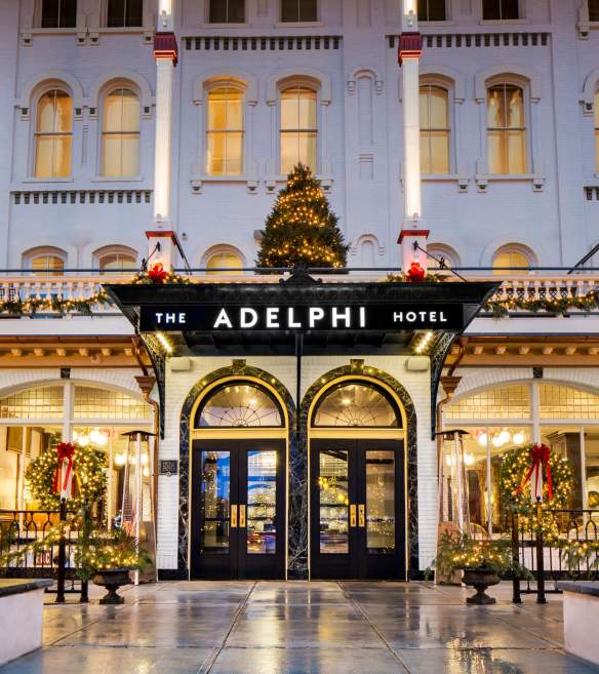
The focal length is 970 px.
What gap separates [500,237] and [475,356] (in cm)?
556

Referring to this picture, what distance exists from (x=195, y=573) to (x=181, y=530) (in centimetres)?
91

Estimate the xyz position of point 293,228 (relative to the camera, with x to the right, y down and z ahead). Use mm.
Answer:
(-115, -2208, 19734)

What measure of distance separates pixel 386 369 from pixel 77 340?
6259 millimetres

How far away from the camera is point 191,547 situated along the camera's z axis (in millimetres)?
19344

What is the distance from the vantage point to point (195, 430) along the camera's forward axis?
19.8m

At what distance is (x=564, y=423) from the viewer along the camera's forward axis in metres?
20.2

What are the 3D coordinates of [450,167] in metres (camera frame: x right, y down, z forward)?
(3.89, -4.35, 25.00)

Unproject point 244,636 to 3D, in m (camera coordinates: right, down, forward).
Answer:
(-0.66, 3.59, 11.66)

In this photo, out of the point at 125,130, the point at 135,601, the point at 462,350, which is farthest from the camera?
the point at 125,130

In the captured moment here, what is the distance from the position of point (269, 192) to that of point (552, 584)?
38.8 ft

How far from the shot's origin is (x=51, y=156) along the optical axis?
25422 mm

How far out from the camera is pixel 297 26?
25453 millimetres

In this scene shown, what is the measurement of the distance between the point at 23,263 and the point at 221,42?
7.73m

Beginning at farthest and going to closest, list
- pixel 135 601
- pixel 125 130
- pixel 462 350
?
pixel 125 130, pixel 462 350, pixel 135 601

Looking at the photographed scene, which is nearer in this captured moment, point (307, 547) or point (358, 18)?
point (307, 547)

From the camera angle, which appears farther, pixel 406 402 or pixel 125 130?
pixel 125 130

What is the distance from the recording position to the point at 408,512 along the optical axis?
761 inches

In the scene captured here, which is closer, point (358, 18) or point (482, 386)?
point (482, 386)

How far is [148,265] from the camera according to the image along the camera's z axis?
20.8m

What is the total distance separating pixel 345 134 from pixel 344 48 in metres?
2.39

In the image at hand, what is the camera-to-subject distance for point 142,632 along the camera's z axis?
475 inches

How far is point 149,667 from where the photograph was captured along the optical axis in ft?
32.2
